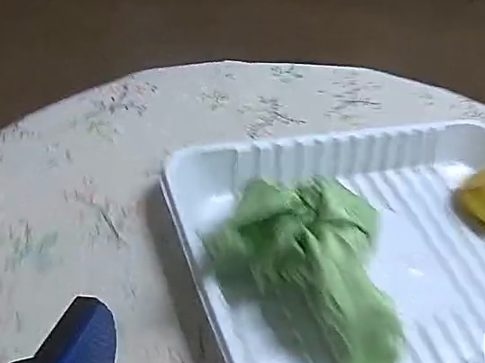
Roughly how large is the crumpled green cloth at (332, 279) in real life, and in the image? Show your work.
True span ≈ 11.6 cm
Edge pixels: (234, 202), (404, 336)
Span in pixels = √((404 − 234)² + (336 − 202)²) = 216 px
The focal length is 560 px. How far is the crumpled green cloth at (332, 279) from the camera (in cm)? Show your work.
Depth = focal length × true span / span in pixels = 560 × 11.6 / 216 = 30.1 cm
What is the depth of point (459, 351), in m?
0.313
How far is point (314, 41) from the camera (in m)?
1.469
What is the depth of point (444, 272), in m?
0.358
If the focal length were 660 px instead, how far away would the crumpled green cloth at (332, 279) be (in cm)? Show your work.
Depth = focal length × true span / span in pixels = 660 × 11.6 / 216 = 35.4 cm
